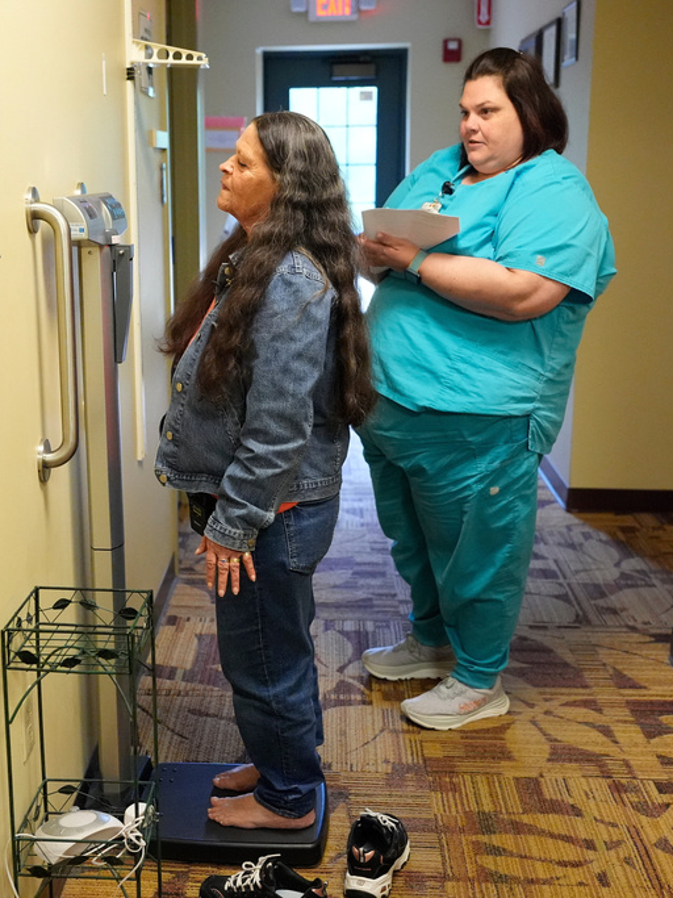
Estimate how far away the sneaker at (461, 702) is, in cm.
312.9
